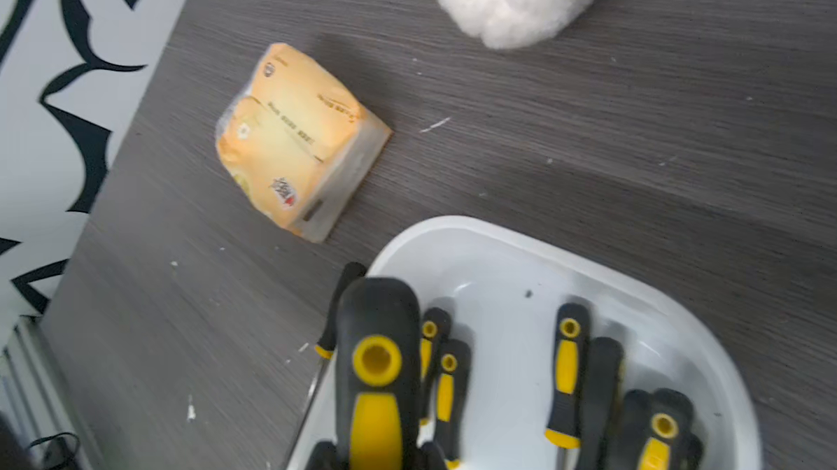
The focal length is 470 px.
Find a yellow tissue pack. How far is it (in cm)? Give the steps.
Pixel: (300, 138)
Edge pixels: (254, 206), (338, 81)
Size in the image = sqrt((338 - 254)**2 + (206 - 81)**2) = 151 px
Physical size ~ 10.4 cm
Distance from the camera = focal length * physical size / size in the image = 470 * 10.4 / 151 = 32.4 cm
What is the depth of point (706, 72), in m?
0.236
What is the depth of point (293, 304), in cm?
35.5
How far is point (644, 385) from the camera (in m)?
0.213
